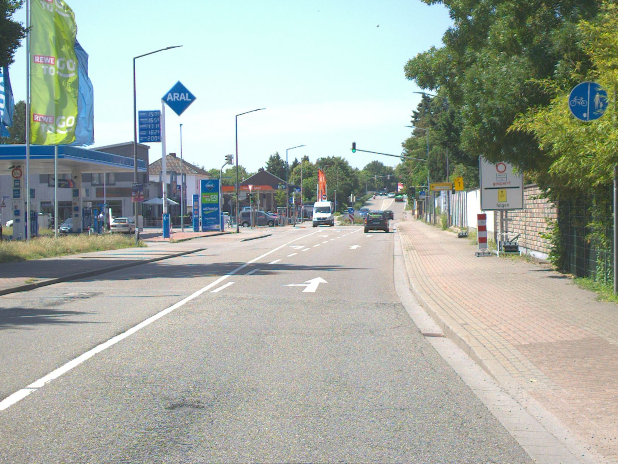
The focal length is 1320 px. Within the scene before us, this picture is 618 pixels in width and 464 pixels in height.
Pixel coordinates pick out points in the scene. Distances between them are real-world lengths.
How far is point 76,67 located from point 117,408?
38.8 metres

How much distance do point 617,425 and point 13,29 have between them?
98.2 feet

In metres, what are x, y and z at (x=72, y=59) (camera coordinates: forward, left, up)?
(47.86, 8.59, 6.20)

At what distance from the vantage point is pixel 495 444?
8.84 metres

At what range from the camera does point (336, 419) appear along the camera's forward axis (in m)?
9.90

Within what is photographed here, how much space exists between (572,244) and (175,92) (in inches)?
2016

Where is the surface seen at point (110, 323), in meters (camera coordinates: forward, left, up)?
(18.23, 2.74, -1.25)

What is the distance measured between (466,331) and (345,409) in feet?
19.9

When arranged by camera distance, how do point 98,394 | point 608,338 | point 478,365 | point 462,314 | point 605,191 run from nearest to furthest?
point 98,394, point 478,365, point 608,338, point 462,314, point 605,191

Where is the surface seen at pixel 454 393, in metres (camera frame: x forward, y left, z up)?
(11.20, -1.23, -1.36)

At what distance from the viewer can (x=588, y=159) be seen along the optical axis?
2283 centimetres

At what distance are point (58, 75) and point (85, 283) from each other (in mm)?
20962

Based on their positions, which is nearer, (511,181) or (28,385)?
(28,385)

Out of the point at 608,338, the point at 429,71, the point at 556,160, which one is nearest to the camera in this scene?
the point at 608,338

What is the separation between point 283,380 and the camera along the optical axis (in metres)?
12.0

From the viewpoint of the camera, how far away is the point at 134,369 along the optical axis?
12.9 m

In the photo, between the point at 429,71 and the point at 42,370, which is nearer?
the point at 42,370

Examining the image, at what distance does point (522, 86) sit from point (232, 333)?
1063cm

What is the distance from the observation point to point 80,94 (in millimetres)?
48085

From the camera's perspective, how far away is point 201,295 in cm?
2365

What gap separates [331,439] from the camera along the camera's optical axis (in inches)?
350

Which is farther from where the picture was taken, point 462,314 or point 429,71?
point 429,71

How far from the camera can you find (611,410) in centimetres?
1020
